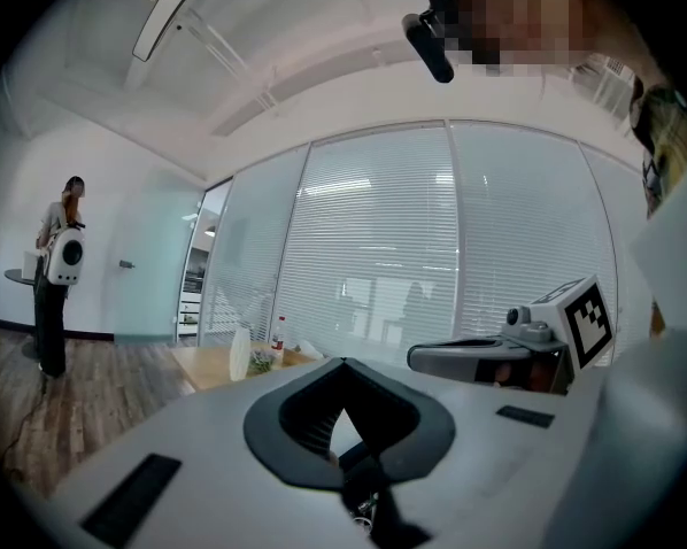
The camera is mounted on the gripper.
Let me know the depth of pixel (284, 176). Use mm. roughly 1317mm
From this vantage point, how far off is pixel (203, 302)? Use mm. roughly 1535mm
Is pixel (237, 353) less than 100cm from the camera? yes
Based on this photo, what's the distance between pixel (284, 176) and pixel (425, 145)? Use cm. roughly 110.6cm
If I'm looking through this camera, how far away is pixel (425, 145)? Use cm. roughly 88.6cm
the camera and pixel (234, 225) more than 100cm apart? yes
